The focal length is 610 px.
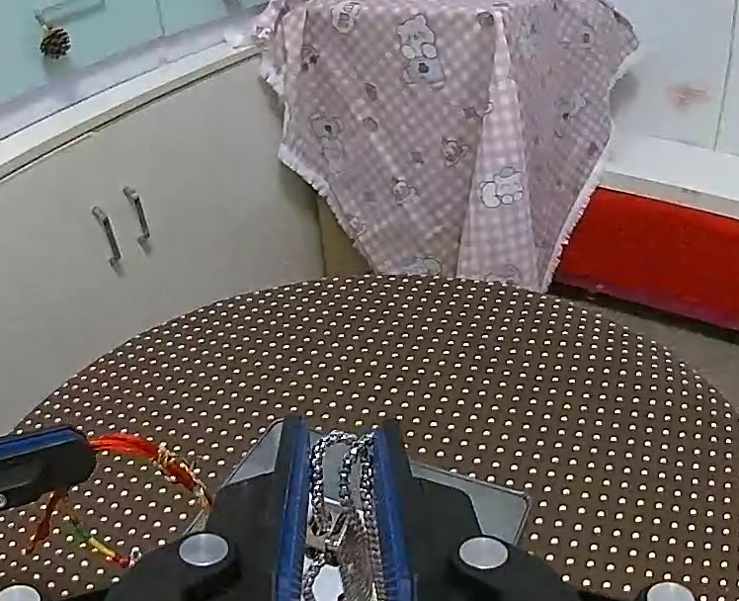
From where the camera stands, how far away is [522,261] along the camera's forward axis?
1060mm

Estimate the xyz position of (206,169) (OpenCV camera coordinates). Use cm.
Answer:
(-29.4, -23.8, 106.6)

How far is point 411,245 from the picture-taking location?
3.974ft

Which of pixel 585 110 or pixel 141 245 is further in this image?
pixel 585 110

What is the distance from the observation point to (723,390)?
1275 mm

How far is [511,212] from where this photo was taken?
3.321 ft

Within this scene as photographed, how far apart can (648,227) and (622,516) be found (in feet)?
3.845

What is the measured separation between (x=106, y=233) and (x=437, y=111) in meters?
0.604

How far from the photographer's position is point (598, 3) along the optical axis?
1.225 meters

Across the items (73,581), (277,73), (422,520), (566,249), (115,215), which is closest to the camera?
(422,520)

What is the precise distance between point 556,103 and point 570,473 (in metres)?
1.019

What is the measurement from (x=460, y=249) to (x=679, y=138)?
2.920 ft

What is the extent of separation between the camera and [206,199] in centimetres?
108.6

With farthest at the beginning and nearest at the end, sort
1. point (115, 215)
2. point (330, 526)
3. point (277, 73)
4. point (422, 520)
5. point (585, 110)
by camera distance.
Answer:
point (585, 110), point (277, 73), point (115, 215), point (330, 526), point (422, 520)

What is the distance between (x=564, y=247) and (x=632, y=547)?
1257 millimetres

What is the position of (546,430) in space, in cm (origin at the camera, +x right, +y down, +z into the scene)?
(11.8, 8.6, 38.9)

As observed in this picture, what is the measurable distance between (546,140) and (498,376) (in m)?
0.839

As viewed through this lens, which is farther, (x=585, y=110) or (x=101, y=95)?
(x=585, y=110)

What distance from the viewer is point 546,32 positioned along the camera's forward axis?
107.4 cm

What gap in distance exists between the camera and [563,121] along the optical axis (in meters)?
1.248

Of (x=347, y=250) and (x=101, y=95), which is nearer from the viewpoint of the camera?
(x=101, y=95)

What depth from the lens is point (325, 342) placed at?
0.475 m

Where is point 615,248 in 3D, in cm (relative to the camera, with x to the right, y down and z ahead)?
(60.3, -12.4, 141.3)
